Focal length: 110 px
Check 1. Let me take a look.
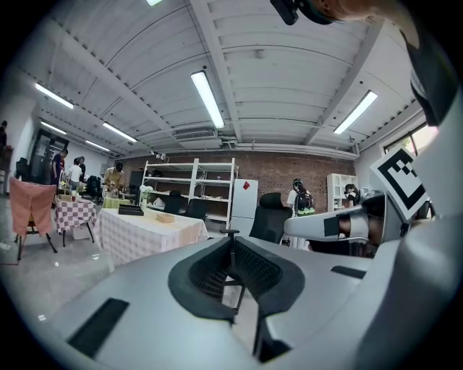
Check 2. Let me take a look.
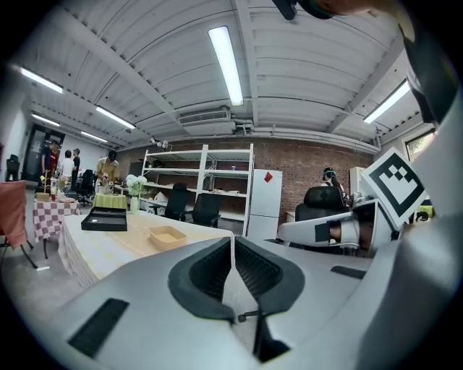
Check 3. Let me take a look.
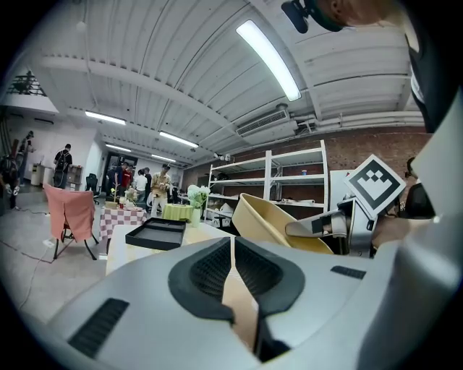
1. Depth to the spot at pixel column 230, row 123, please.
The depth is 2.28 m.
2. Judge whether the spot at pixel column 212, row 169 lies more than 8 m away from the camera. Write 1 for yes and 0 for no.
0
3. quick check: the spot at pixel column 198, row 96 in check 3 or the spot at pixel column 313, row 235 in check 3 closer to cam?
It looks like the spot at pixel column 313, row 235 in check 3 is nearer.
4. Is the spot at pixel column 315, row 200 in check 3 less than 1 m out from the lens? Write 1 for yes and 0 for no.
0
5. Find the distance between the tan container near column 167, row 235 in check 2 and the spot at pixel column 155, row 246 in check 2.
Best guess: 0.10 m.
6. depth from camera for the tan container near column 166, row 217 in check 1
About 0.76 m.
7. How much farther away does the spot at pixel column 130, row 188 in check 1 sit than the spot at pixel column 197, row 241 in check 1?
2.42 m more distance.
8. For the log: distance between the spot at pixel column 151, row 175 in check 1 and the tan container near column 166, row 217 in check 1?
~3.07 m
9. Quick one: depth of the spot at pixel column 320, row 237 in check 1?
The camera is 0.10 m from the spot at pixel column 320, row 237 in check 1.
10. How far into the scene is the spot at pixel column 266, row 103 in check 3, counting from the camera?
1.81 m from the camera.
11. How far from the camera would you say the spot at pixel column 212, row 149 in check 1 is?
3.24 m.
